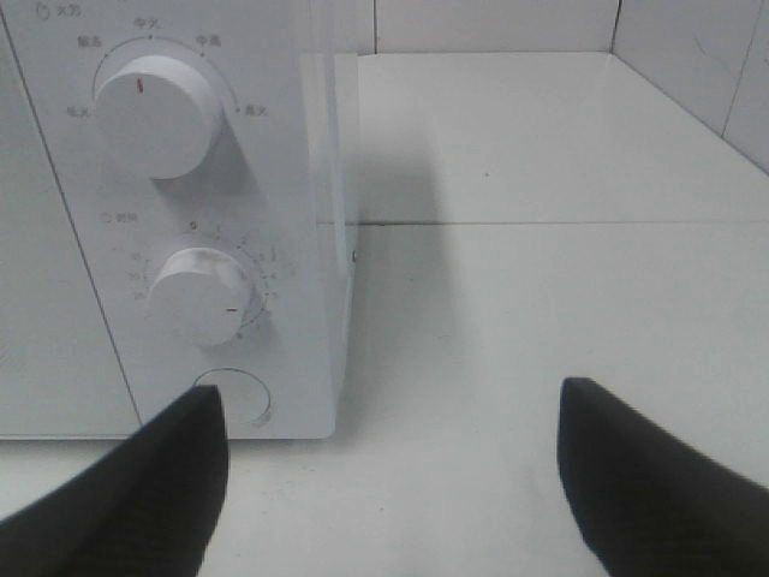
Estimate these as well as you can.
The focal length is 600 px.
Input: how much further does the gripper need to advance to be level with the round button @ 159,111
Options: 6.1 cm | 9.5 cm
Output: 9.5 cm
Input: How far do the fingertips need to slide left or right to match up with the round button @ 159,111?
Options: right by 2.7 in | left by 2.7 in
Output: left by 2.7 in
